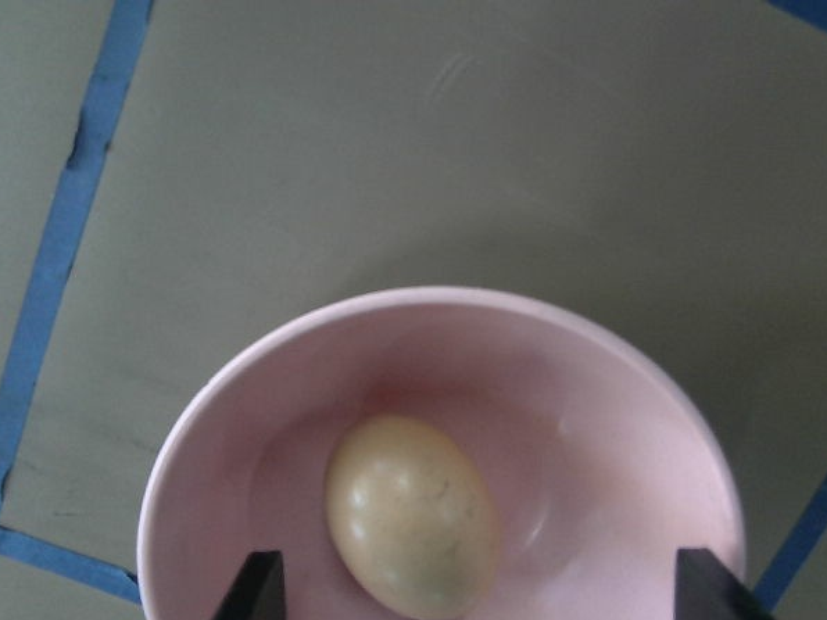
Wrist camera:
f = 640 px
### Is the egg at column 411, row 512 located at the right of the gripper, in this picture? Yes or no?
No.

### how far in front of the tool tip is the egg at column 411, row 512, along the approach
Estimated 9 mm.

